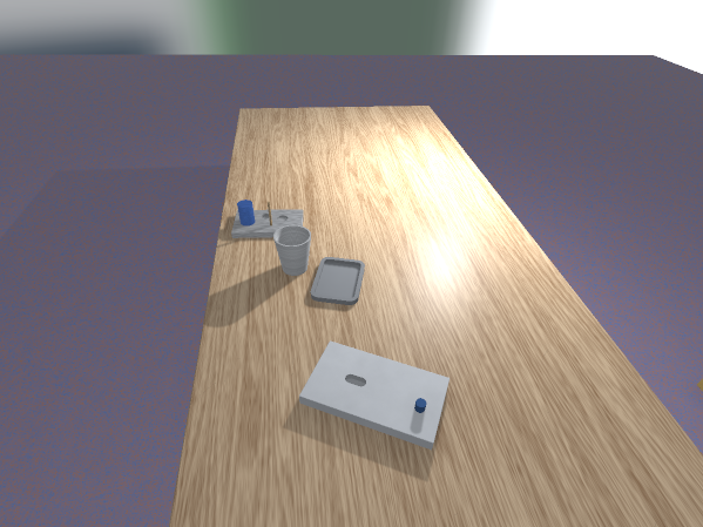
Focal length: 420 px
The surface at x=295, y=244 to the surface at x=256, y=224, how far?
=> about 5.4 in
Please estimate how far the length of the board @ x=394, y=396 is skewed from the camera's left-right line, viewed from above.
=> about 21°
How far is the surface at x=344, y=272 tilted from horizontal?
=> about 0°
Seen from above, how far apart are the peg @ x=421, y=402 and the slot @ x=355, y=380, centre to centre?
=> about 3.8 in
